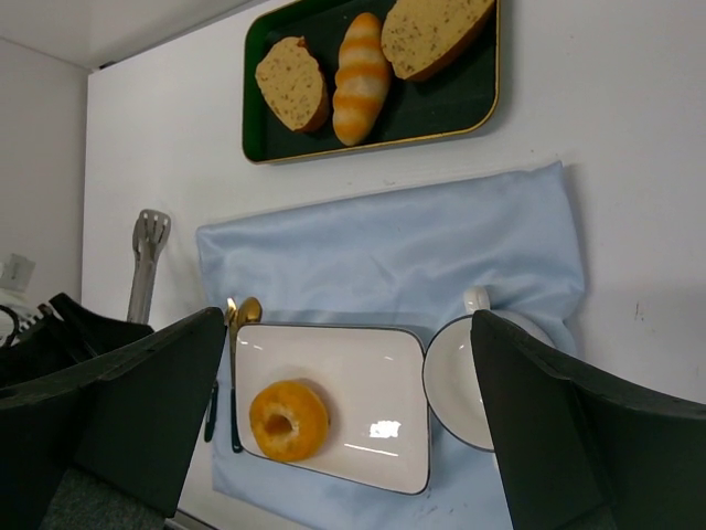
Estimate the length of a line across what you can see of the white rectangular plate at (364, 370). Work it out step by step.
Actual size ≈ 15.4 cm
Opposite edges: (330, 474), (335, 327)
Size in pixels = √((335 − 330)² + (474 − 327)²) = 147 px
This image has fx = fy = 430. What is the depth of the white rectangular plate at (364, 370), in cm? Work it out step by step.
Distance = focal length × actual size ÷ size in pixels = 430 × 15.4 ÷ 147 = 45.0 cm
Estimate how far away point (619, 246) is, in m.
0.335
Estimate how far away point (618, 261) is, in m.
0.336
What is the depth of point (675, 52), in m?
0.318
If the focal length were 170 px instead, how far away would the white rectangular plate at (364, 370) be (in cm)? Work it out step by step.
Distance = focal length × actual size ÷ size in pixels = 170 × 15.4 ÷ 147 = 17.8 cm
